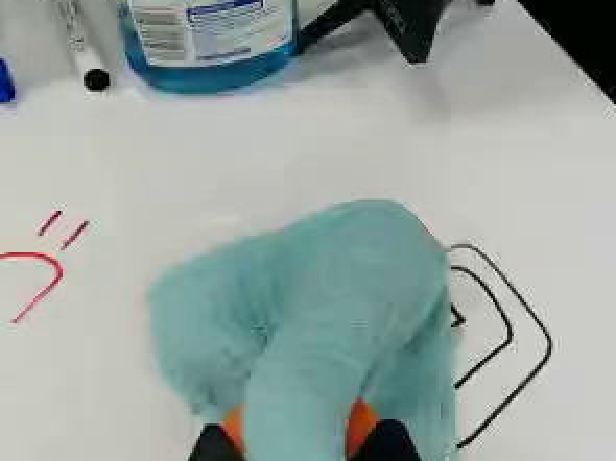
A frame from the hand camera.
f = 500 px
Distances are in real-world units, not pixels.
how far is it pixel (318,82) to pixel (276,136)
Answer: Approx. 5.4 centimeters.
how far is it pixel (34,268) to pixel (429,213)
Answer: Approx. 22.2 centimeters.
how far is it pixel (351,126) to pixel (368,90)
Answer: Approx. 3.3 centimeters.
